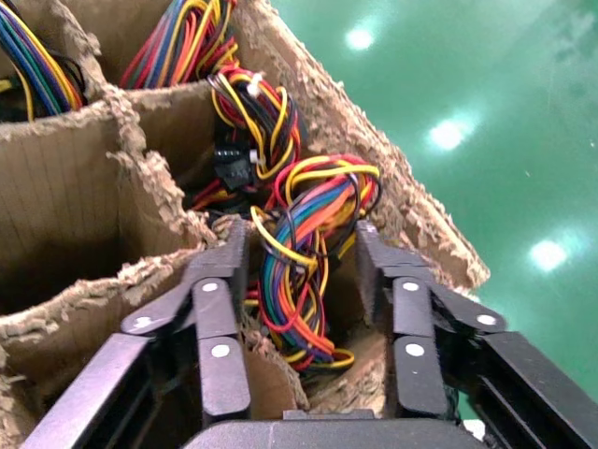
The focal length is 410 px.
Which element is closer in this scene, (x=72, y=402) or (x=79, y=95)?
(x=72, y=402)

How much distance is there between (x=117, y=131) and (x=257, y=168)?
73mm

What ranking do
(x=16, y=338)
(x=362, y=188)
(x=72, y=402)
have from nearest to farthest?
(x=72, y=402) < (x=16, y=338) < (x=362, y=188)

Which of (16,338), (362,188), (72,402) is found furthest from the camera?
(362,188)

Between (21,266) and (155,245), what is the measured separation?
8.5cm

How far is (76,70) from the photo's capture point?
205 millimetres

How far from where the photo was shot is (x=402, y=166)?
0.220m

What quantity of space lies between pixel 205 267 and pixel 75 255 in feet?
0.560

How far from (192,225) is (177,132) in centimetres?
8.0

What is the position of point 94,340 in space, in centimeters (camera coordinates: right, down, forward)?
(-8.7, 5.0, 16.8)

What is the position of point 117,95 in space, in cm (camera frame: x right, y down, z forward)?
(-9.0, -6.4, 19.7)

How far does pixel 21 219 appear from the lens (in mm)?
200

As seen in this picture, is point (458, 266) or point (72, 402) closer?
point (72, 402)

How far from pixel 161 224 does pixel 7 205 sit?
0.257 feet

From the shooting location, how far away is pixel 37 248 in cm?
22.0

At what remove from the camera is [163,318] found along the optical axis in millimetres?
91

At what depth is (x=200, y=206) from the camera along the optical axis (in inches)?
9.48

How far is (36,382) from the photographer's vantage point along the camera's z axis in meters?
0.159

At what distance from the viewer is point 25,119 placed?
0.674ft

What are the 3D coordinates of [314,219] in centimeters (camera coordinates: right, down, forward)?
(0.7, -0.2, 18.0)

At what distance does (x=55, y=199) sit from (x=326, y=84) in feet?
0.523

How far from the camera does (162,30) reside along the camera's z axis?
21.6cm

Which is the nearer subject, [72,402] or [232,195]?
[72,402]
